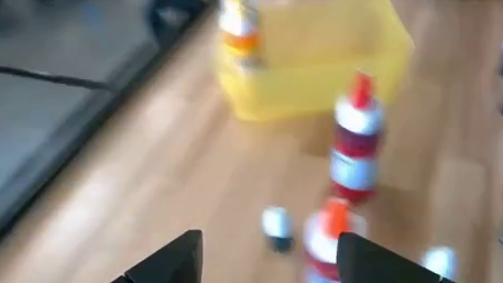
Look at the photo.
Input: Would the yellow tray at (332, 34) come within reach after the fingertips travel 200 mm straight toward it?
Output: no
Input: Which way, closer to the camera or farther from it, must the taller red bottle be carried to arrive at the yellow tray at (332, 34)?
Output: farther
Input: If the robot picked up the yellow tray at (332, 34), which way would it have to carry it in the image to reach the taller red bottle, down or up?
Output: down
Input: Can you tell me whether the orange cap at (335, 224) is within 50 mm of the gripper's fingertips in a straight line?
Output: no
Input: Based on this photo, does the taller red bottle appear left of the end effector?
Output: no
